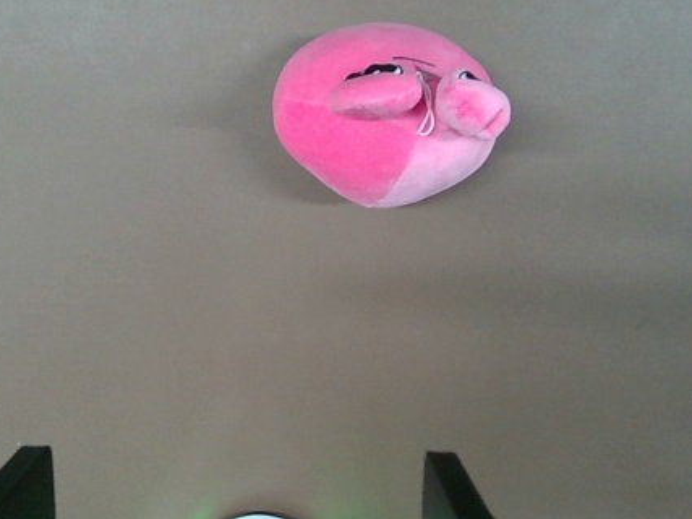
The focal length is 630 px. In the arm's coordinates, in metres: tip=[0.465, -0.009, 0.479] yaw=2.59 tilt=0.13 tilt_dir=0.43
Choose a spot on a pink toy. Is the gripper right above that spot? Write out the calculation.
Pink toy: pixel (388, 109)
Spot straight below the gripper: (302, 224)
Gap right in the picture: about 0.063 m
Gap up in the picture: about 0.103 m
Picture right, in the arm's axes = (cos(yaw), sin(yaw)) = (cos(2.59), sin(2.59)) = (-0.852, 0.524)
Picture up, in the arm's axes = (-sin(yaw), cos(yaw)) = (-0.524, -0.852)
Move = gap right * picture right + gap up * picture up = 0.063 * (-0.852, 0.524) + 0.103 * (-0.524, -0.852) = (-0.108, -0.055) m
New position = tip + move = (0.465, -0.009) + (-0.108, -0.055) = (0.357, -0.064) m
Length of the move = sqrt((-0.108)^2 + (-0.055)^2) = 0.121 m
Lined up (within 0.02 m)? 0.121 >= 0.02, so no
